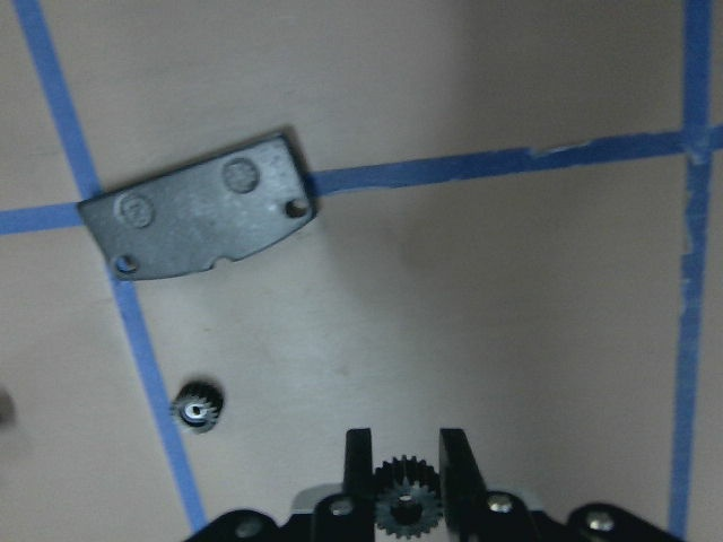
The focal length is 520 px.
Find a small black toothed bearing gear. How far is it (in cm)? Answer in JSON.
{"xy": [197, 407], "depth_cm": 23.9}
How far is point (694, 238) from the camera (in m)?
0.21
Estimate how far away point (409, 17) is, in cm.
18.8
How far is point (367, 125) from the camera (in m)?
0.20
